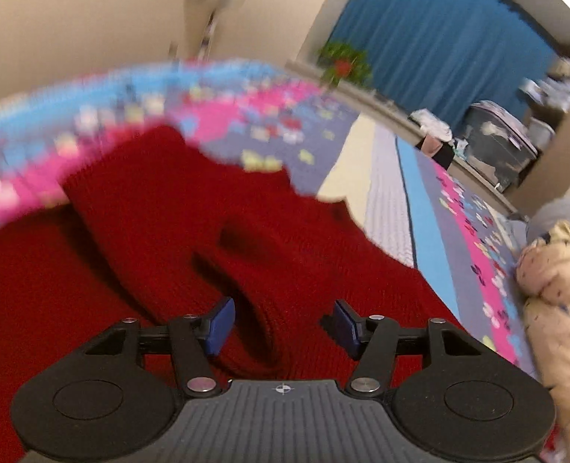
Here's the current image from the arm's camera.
What distance is the point at (430,90) from the camera at? Round it. -> 187cm
Say the depth of the sweater @ (175,227). Round it. -> 23cm
Relative to the point at (76,403), how far back does the point at (409,253) sit? Round it. -> 39cm
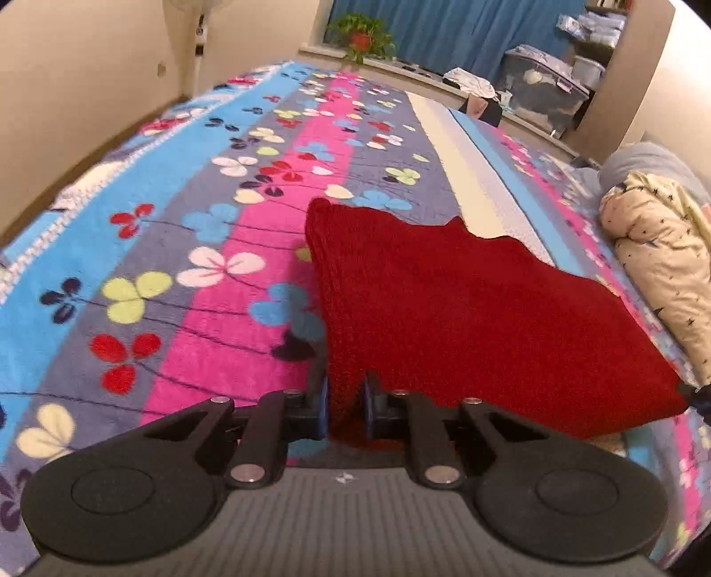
What distance is the potted plant @ (362,37) from the camera at? Round it. -> 156cm
Say the depth of the point at (401,96). Round it. -> 115cm
Relative to the flowered bedspread @ (186,248), how far back does the point at (370,121) sit? Round it. -> 46cm
